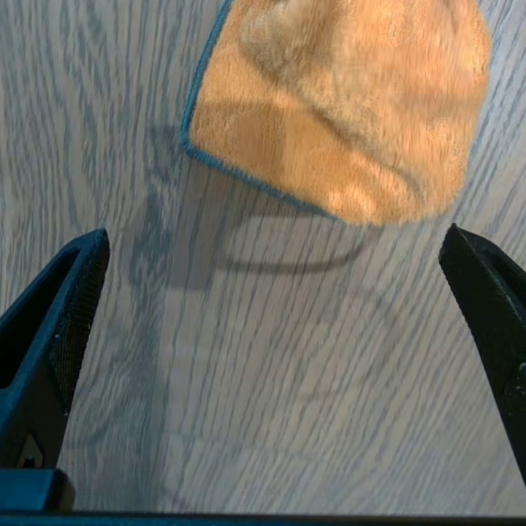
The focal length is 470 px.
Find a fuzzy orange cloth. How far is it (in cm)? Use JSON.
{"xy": [337, 97], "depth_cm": 18.9}
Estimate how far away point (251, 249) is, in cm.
26.0
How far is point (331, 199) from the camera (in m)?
0.238
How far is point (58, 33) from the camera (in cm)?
21.6
